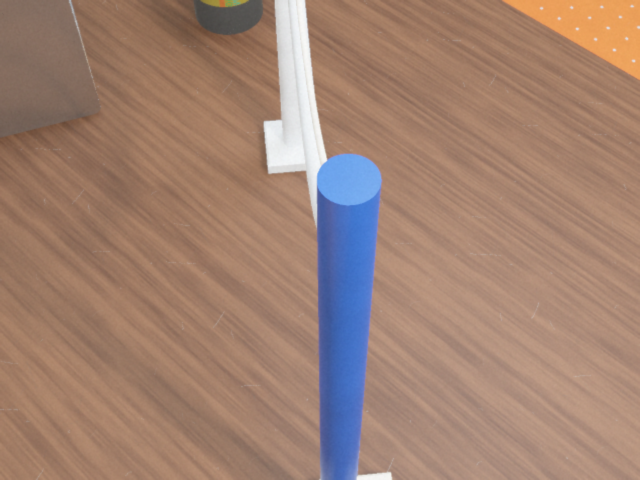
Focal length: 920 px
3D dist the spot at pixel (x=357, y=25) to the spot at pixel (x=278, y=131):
18.7 centimeters
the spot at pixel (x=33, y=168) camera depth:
91.1 centimeters
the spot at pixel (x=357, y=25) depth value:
102.3 centimeters
